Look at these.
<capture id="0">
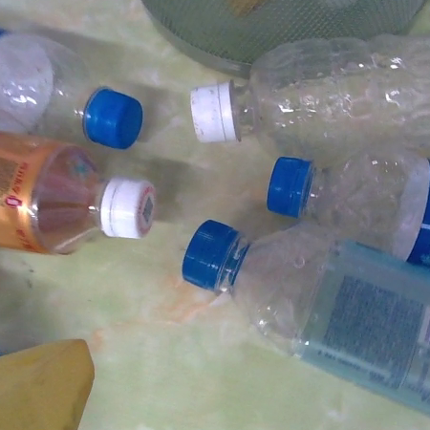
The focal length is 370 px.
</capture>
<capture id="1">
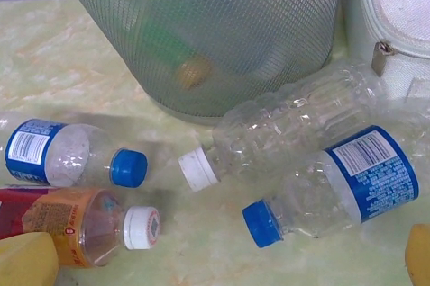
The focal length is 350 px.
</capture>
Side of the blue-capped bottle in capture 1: right.
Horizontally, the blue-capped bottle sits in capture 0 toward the right.
